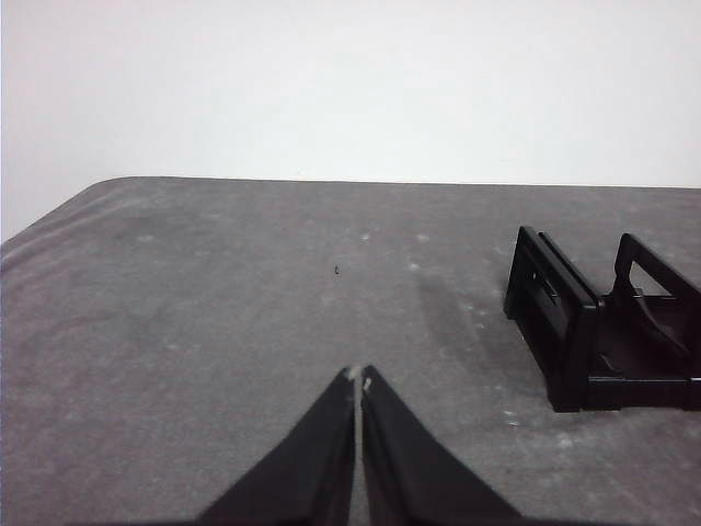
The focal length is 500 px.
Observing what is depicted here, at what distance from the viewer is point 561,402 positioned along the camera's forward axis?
0.315 m

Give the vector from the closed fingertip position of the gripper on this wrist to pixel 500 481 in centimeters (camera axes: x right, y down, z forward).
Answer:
(7.5, 8.7, 14.5)

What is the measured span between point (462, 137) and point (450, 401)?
1.557 feet

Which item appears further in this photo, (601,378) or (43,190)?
(43,190)

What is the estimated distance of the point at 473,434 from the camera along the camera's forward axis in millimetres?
298

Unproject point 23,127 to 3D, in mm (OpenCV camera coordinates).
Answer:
(-466, -189, 693)

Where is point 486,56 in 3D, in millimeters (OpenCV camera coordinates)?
(168, -272, 656)

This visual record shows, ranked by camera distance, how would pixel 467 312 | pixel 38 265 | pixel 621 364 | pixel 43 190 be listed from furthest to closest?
pixel 43 190
pixel 38 265
pixel 467 312
pixel 621 364

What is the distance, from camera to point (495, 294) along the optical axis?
447 mm

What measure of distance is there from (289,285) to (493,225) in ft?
0.890

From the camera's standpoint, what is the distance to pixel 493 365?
0.357m

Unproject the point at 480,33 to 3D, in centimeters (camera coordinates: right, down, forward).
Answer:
(15.6, -29.7, 64.3)

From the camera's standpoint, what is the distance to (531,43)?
647mm

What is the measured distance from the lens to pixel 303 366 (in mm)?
350

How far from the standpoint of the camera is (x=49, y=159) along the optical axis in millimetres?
715

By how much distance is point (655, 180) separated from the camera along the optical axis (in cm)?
72.8

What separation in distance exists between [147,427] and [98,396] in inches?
1.94

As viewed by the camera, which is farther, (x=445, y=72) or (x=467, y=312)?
(x=445, y=72)

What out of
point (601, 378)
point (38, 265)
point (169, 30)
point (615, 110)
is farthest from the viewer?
point (615, 110)

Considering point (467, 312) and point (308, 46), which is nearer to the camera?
point (467, 312)

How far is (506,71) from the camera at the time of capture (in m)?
0.664

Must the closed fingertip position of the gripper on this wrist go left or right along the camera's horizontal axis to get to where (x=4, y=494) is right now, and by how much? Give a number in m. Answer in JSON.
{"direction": "left", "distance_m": 0.183}

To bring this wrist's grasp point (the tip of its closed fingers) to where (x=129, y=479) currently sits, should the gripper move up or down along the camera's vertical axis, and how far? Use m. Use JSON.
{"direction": "down", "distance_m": 0.085}

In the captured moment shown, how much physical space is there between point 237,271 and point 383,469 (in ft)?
1.340

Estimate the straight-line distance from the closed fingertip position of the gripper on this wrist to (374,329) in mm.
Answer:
271

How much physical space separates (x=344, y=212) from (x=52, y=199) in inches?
17.97

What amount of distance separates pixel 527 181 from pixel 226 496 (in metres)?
0.727
